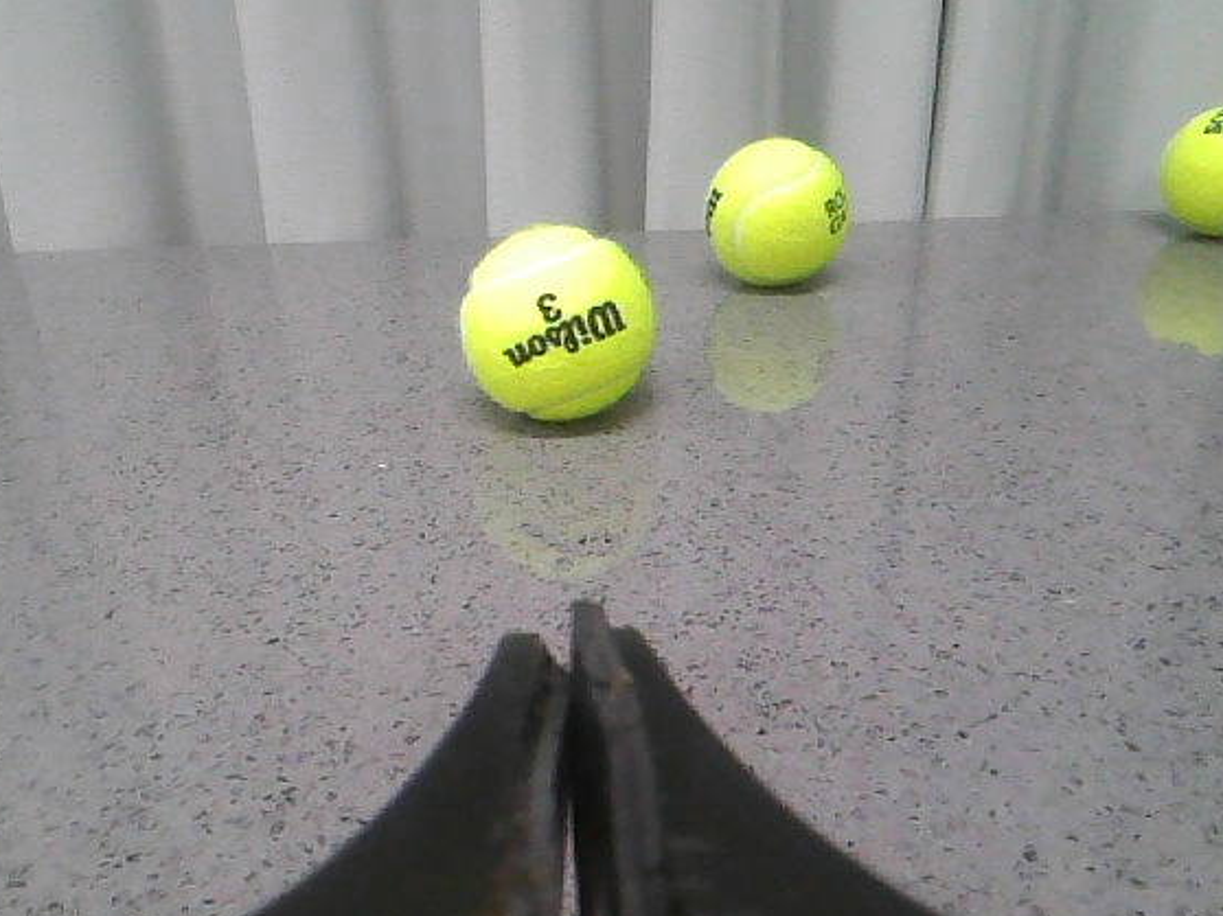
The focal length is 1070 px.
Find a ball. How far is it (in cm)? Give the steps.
Location: (555, 307)
Edges: (461, 323), (654, 323)
Size in pixels = 654 − 461 = 193 px
Actual size ≈ 6.8 cm
Depth = focal length × actual size / size in pixels = 1070 × 6.8 / 193 = 37.7 cm
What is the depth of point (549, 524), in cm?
32.3
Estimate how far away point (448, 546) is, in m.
0.316
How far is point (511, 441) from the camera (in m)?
0.381
